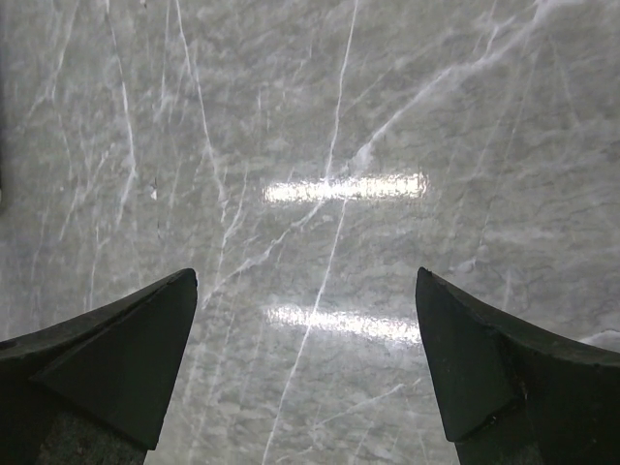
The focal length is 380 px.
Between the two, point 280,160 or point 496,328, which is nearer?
point 496,328

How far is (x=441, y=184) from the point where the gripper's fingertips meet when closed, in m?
0.144

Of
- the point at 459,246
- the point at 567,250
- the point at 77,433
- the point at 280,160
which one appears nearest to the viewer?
the point at 77,433

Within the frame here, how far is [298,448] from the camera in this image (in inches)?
12.84

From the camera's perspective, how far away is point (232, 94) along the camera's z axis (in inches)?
13.06

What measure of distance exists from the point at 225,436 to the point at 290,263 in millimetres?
194

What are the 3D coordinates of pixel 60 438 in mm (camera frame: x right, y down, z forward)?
(-50, 40, 73)

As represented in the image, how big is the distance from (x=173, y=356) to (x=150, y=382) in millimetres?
18

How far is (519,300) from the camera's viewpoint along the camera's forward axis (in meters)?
0.235

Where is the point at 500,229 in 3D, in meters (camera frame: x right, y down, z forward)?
(0.114, -0.001, 0.237)

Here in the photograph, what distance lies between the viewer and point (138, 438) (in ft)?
0.334

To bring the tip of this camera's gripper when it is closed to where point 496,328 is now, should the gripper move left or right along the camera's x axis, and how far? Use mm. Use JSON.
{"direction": "right", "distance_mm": 46}

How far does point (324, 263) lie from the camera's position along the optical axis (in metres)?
0.300

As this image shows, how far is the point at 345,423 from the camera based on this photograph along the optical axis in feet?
0.990

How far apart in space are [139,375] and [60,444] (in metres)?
0.029

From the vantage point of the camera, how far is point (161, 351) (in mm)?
116

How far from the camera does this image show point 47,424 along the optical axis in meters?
0.069

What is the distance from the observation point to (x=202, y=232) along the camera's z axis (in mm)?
362

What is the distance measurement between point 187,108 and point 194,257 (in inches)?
5.61

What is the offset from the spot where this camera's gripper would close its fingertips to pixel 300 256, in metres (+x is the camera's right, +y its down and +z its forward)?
(-0.008, 0.002, 0.161)

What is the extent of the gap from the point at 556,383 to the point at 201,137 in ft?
1.137

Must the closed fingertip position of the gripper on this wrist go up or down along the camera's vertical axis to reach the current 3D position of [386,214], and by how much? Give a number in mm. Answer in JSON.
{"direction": "up", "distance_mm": 30}

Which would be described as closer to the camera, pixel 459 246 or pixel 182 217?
pixel 459 246

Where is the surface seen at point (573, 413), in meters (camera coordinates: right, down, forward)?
(0.039, 0.028, 0.057)

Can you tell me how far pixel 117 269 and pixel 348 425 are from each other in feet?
1.003

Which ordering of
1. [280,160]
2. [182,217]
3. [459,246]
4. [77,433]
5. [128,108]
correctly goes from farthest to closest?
[128,108] → [182,217] → [280,160] → [459,246] → [77,433]

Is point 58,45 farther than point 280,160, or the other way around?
point 58,45
